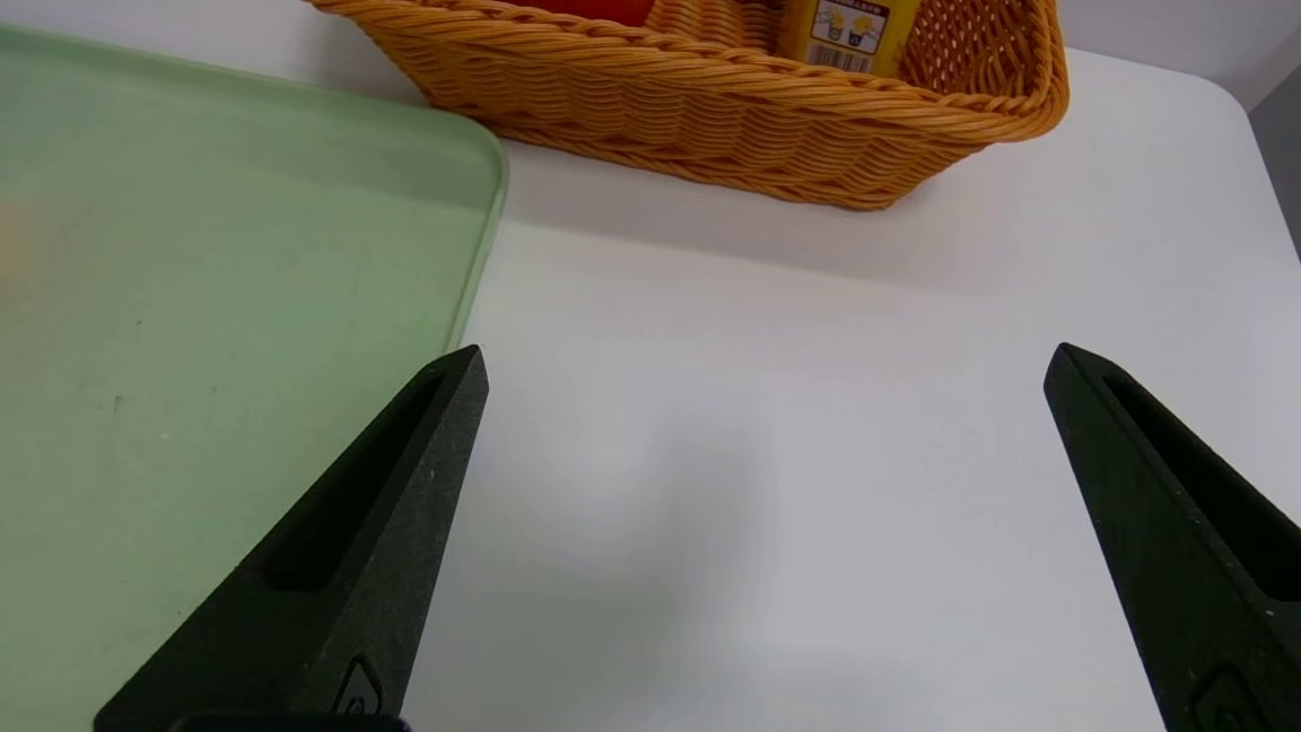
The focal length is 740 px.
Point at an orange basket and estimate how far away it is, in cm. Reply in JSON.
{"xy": [666, 97], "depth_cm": 28.4}
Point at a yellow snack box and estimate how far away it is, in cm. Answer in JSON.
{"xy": [847, 24], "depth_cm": 32.8}
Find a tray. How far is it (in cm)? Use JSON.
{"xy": [235, 221], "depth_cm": 29.1}
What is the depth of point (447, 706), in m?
0.23
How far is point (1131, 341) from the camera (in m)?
0.34
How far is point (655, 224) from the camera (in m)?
0.33
